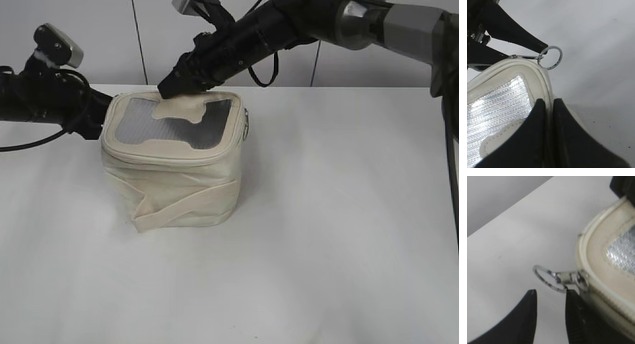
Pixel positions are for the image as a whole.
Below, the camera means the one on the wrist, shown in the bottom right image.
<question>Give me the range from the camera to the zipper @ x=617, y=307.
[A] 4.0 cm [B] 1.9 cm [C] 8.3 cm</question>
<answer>C</answer>
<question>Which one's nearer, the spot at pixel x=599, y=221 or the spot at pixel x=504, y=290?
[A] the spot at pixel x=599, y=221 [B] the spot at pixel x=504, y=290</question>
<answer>A</answer>
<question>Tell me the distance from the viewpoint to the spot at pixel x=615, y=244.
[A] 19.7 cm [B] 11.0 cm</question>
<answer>B</answer>
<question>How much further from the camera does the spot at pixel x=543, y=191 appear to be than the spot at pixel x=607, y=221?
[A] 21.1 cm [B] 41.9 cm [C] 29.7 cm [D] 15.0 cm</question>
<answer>C</answer>
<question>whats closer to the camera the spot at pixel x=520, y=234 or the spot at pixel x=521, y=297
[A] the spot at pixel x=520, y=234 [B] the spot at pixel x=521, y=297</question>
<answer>B</answer>
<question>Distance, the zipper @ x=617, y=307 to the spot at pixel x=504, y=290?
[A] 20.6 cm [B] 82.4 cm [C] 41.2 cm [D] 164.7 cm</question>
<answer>A</answer>
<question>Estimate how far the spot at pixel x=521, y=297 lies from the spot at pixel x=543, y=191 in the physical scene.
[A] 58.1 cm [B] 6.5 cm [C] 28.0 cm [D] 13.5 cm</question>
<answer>C</answer>
